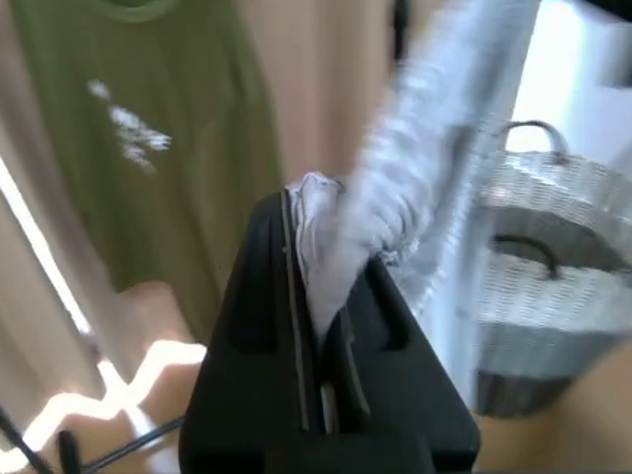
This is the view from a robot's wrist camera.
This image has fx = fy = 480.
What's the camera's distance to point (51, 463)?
The camera is 99.7 cm from point (51, 463).
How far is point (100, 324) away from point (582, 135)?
Close to 141.1 cm.
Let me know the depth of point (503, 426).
It's roughly 106.0 cm from the lens.
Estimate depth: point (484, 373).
97.6 cm or so.
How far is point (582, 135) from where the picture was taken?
About 147.6 cm.
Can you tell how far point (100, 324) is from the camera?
Somewhere near 98.2 cm.
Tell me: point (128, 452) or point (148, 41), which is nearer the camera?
That would be point (148, 41).
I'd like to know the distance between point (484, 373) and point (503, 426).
About 17.0 cm, straight-line.
